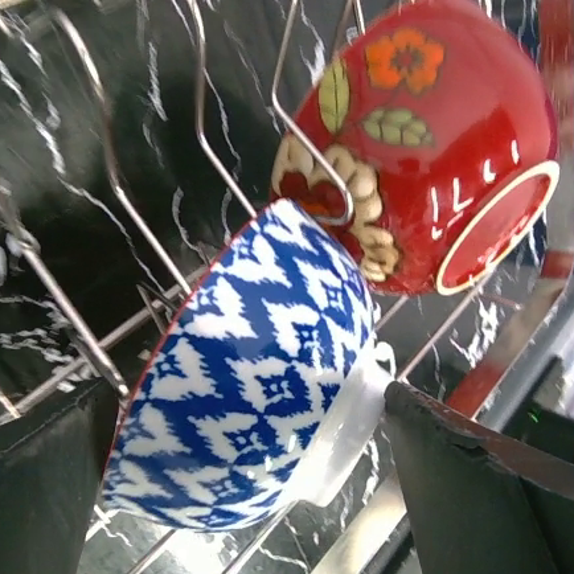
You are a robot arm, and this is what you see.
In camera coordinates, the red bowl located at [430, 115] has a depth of 16 centimetres.
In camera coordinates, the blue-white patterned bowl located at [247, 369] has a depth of 12 centimetres.
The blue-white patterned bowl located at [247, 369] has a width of 5 centimetres.
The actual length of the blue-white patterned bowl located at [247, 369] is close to 9 centimetres.
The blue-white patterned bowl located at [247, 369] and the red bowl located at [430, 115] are 10 centimetres apart.
